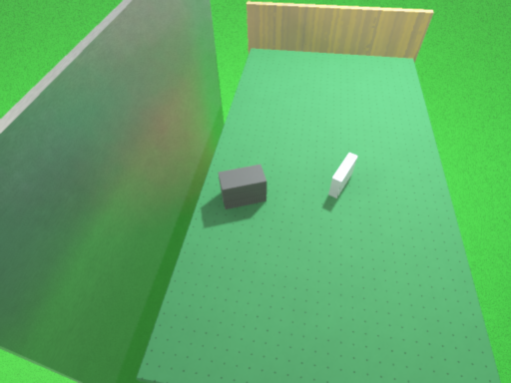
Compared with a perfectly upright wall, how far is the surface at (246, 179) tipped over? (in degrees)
about 89°
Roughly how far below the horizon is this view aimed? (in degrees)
about 50°
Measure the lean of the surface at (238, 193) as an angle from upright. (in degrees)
about 0°
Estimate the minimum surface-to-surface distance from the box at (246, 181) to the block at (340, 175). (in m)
about 0.159 m
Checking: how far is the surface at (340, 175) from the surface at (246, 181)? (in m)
about 0.230 m
